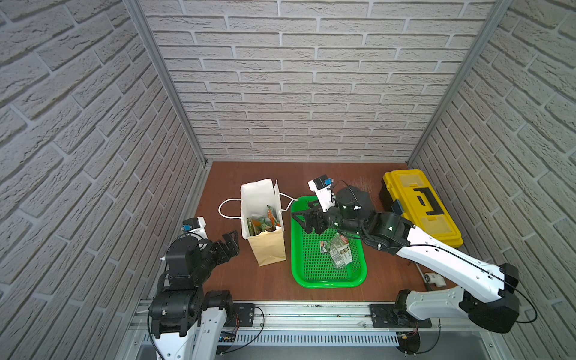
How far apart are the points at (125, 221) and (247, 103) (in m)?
0.658
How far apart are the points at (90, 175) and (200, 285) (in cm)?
42.7
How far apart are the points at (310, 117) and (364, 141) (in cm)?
32.3
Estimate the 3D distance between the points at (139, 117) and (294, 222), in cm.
67.4
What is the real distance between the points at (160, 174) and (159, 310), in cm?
61.4
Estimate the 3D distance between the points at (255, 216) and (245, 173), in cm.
31.4
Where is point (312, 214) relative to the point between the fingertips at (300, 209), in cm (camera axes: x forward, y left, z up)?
-8.8, -3.0, -0.1
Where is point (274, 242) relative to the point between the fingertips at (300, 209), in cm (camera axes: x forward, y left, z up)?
5.0, 8.1, -11.2
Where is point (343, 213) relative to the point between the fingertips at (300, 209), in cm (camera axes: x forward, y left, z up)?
-16.0, -9.5, 1.1
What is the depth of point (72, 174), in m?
0.525
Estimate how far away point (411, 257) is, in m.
0.458
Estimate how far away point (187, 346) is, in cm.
41.6
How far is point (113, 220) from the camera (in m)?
0.649
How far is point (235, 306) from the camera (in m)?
0.764
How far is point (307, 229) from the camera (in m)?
0.571
